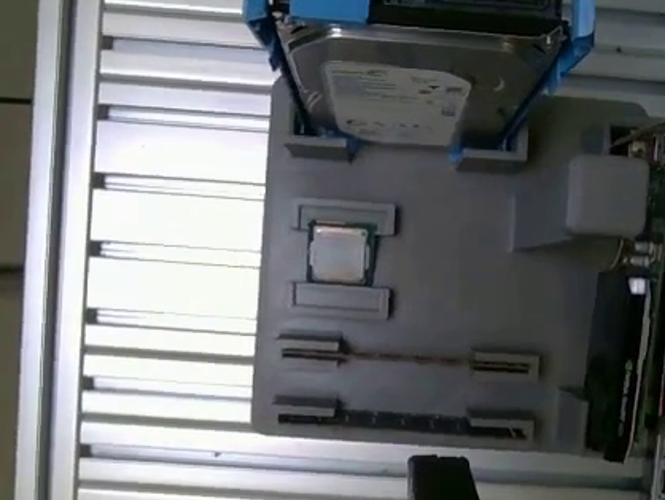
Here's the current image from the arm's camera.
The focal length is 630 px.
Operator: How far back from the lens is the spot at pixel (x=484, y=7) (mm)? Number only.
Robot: 213
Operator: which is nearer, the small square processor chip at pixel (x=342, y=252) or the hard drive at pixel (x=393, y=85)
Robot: hard drive
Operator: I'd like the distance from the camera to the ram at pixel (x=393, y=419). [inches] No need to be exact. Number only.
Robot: 14
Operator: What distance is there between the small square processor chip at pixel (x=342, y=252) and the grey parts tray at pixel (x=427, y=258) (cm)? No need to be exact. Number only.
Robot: 5
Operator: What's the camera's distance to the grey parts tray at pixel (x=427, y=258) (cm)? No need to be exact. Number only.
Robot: 36
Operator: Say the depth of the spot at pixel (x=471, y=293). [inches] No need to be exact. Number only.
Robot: 14
